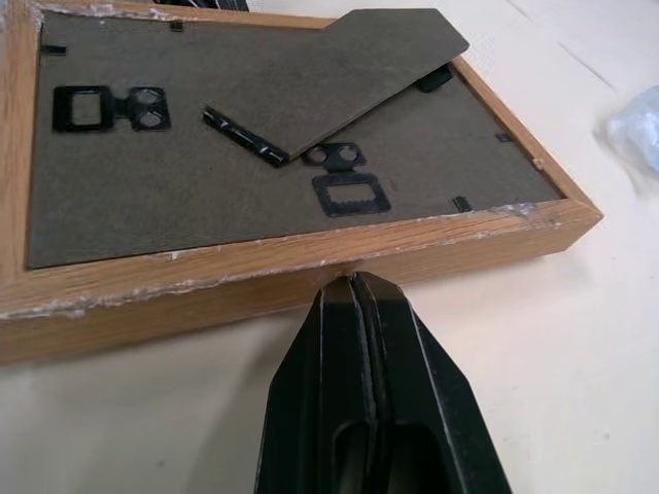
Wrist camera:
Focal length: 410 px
greater camera distance (point x=354, y=258, the stand leg seen at x=341, y=71): the stand leg seen at x=341, y=71
